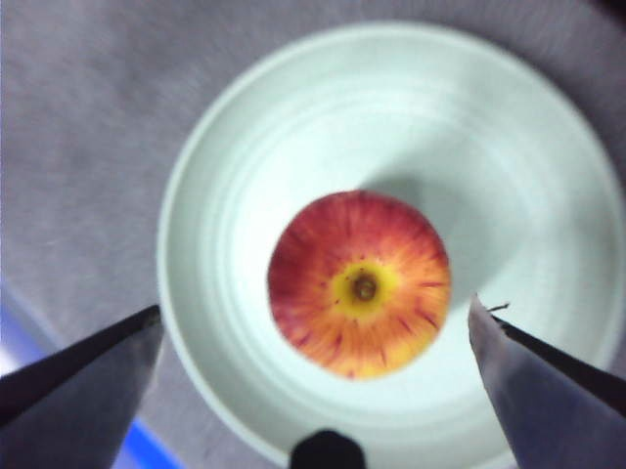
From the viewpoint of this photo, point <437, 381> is 20.9 cm away.
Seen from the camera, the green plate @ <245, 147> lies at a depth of 21.3 cm.
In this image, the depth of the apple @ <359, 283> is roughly 15.2 cm.
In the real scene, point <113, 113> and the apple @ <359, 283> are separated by 17.4 cm, point to point.
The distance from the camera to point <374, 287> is 15.1 cm.
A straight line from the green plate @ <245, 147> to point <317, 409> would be 13.5 cm long.
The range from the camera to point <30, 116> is 25.2 cm.
